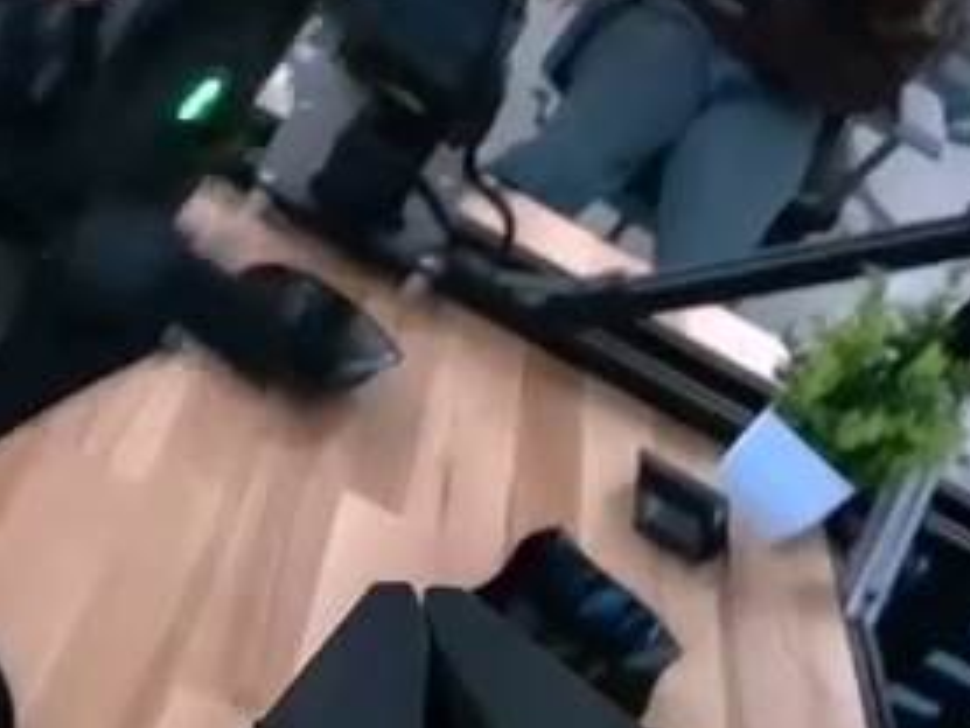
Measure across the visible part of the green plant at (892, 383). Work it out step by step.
Actual size ≈ 9.3 cm
Opposite edges: (844, 320), (951, 459)
Size in the image = √((951 − 844)² + (459 − 320)²) = 175 px
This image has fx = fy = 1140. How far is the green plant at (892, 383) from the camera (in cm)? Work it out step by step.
Depth = focal length × actual size ÷ size in the image = 1140 × 9.3 ÷ 175 = 60.6 cm
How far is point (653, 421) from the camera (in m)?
0.725
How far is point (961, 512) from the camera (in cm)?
77.0
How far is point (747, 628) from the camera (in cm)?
62.1
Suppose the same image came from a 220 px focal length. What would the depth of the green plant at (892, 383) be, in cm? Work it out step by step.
Depth = focal length × actual size ÷ size in the image = 220 × 9.3 ÷ 175 = 11.7 cm
